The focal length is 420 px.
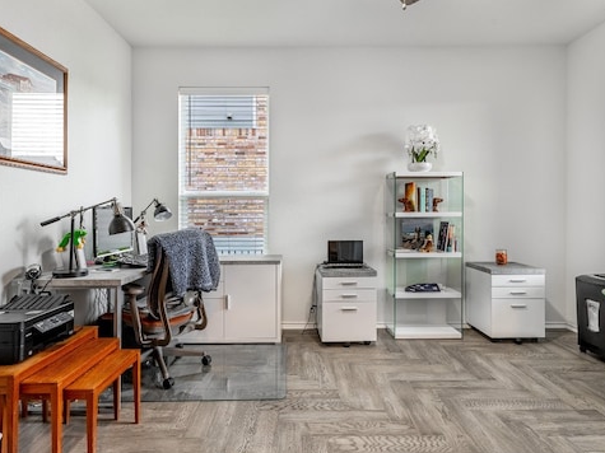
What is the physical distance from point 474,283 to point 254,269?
2078mm

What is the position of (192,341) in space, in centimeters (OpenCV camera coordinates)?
(-96, 100, 364)

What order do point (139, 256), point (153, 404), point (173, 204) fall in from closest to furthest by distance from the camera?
point (153, 404), point (139, 256), point (173, 204)

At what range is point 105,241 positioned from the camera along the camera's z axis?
2.96 meters

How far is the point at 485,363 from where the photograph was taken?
10.5ft

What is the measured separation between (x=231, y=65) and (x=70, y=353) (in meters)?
3.02

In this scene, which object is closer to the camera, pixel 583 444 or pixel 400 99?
pixel 583 444

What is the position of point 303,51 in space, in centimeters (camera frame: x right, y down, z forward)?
(1, -170, 409)

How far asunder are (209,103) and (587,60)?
352 cm

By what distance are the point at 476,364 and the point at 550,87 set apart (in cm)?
281

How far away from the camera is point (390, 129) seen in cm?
411

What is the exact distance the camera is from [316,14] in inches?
135

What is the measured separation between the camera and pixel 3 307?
6.50 ft

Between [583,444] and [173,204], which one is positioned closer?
[583,444]

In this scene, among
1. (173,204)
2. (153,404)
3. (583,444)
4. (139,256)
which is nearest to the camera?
(583,444)

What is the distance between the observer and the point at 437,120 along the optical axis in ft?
13.6

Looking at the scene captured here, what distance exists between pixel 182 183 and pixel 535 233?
11.5ft

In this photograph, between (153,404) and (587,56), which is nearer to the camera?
(153,404)

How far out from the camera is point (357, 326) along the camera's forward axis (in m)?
3.59

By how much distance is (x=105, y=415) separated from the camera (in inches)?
92.2

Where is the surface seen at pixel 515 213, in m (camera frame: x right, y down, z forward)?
(2.09, -0.13, 4.16)

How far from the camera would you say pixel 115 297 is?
7.97 feet

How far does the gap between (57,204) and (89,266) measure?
476 mm
